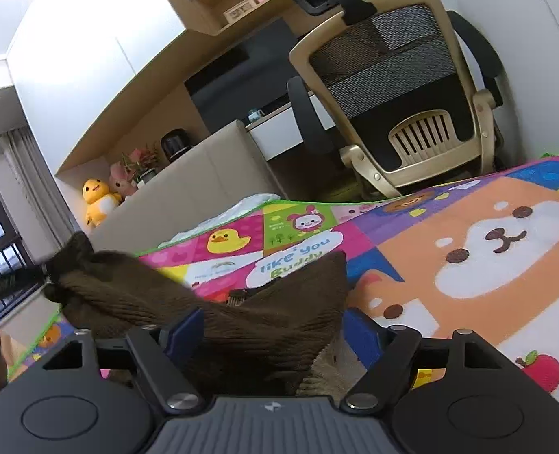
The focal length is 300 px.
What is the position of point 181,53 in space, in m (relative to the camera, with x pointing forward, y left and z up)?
(1.333, 0.499, 0.912)

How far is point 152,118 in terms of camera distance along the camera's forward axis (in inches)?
70.20

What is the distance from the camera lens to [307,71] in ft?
2.430

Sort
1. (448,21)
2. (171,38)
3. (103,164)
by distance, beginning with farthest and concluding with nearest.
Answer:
(103,164)
(171,38)
(448,21)

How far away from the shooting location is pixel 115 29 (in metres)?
1.184

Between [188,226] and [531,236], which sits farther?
[188,226]

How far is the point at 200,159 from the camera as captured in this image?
1.264m

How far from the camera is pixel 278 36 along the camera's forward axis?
134.9 cm

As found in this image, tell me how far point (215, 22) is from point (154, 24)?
403mm

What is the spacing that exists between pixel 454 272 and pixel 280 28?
155.2 centimetres

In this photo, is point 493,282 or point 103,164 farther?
point 103,164

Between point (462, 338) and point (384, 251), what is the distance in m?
0.241

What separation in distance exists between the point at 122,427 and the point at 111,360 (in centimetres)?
3.7

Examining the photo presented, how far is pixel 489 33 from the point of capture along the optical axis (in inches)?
20.62

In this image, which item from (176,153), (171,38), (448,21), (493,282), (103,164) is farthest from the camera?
(103,164)

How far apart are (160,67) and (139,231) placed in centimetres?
88.6

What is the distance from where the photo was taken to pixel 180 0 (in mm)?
1167

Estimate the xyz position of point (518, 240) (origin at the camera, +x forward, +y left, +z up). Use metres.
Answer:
(0.200, -0.205, -0.008)

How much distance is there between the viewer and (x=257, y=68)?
1.425 m

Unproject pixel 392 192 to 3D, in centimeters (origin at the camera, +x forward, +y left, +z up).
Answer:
(77.9, -30.7, 9.6)

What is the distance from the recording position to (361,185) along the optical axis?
91.3cm

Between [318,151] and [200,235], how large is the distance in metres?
0.408

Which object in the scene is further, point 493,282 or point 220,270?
point 220,270
